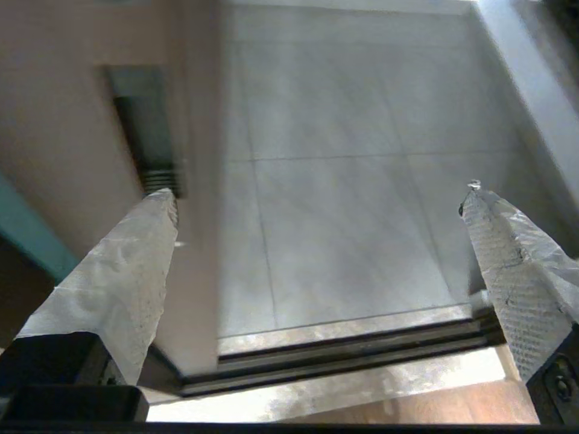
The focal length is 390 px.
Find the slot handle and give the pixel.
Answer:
(142, 126)

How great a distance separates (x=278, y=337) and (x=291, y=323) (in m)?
0.057

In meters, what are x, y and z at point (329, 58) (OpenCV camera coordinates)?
(0.163, -0.657, 1.623)

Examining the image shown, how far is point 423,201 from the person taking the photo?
55.92 inches

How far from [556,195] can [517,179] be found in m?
0.160

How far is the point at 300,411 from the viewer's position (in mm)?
1093

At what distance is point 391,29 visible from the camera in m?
1.765

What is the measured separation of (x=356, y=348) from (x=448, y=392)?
0.302m

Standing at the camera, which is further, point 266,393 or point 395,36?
point 395,36

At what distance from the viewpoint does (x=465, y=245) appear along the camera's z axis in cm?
135.1

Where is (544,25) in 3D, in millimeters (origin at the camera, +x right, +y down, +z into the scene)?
(1003, -756, 1531)

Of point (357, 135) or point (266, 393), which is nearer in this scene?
point (266, 393)

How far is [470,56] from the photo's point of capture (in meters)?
1.767

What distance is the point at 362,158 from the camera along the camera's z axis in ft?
4.750

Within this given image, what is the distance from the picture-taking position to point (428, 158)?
1497 millimetres

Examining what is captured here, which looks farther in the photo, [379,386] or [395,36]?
[395,36]

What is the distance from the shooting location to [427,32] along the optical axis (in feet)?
5.880

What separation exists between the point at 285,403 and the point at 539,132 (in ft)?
4.699
